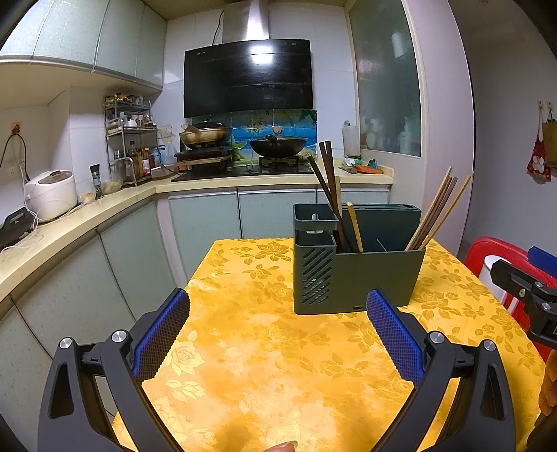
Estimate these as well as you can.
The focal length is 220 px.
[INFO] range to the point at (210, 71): 1128 millimetres
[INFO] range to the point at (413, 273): 299 millimetres
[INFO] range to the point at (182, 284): 1204 millimetres
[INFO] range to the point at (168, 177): 1253 millimetres
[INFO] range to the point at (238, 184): 985 millimetres
